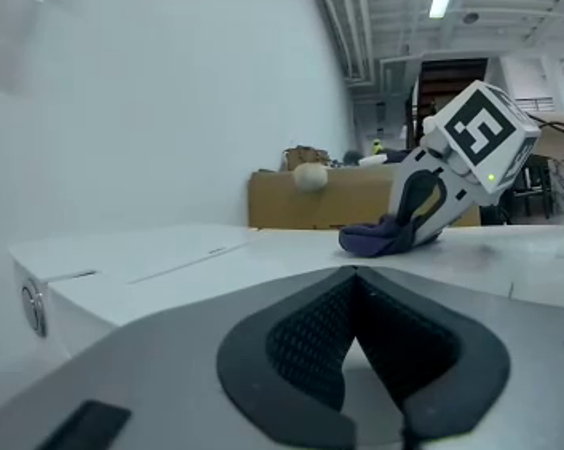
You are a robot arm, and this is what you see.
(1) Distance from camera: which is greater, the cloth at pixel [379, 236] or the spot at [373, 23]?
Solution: spot at [373, 23]
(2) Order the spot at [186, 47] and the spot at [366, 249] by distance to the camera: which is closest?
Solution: spot at [366, 249]
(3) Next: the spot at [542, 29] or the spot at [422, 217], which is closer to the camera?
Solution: spot at [422, 217]
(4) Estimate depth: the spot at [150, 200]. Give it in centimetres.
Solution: 56.7
